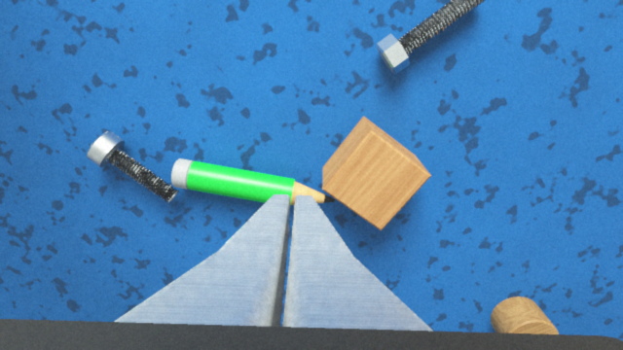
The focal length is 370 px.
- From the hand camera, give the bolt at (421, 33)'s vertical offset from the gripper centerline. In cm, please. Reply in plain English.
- Roughly 5.3 centimeters up.
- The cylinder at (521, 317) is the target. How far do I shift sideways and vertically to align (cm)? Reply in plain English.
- Adjust 13.1 centimeters right and 10.6 centimeters down.
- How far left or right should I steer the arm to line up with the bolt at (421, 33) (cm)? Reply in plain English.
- Around 5.9 centimeters right.
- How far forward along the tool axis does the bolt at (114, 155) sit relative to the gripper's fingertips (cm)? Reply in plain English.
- The bolt at (114, 155): 9.4 centimeters.
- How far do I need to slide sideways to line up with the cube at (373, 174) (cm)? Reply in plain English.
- Roughly 3.5 centimeters right for the cube at (373, 174).
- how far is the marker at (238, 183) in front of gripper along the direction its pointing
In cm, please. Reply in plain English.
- That'd be 8.8 centimeters.
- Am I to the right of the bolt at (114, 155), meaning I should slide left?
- yes
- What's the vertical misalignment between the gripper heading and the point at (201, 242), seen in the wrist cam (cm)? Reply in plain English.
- Estimate: 7.0 centimeters down.
